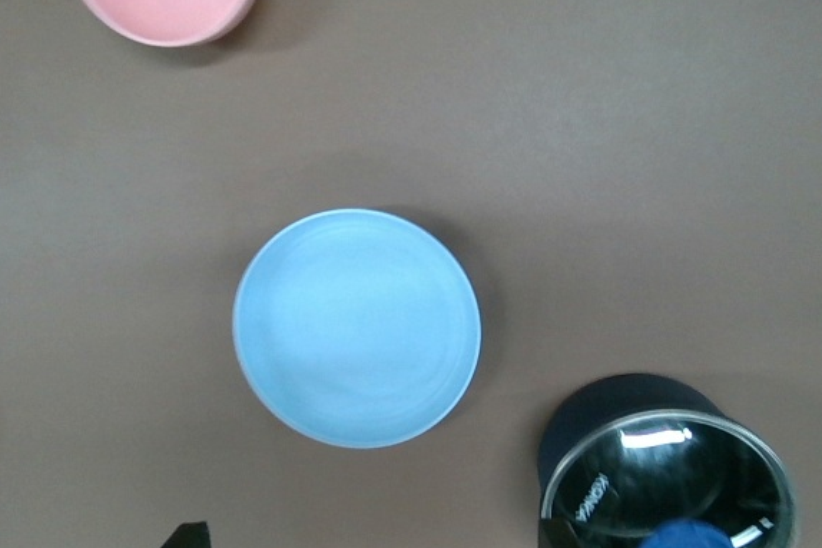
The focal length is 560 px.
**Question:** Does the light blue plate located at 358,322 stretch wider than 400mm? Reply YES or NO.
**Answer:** NO

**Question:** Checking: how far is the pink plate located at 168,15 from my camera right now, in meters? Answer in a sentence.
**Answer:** Seen from the camera, the pink plate located at 168,15 lies at a depth of 0.409m.

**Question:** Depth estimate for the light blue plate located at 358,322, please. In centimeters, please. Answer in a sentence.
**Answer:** The z-distance from the camera to the light blue plate located at 358,322 is 46.4cm.

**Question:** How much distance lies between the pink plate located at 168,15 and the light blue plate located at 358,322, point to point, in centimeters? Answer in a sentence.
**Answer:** In the real scene, the pink plate located at 168,15 and the light blue plate located at 358,322 are separated by 27.3cm, point to point.

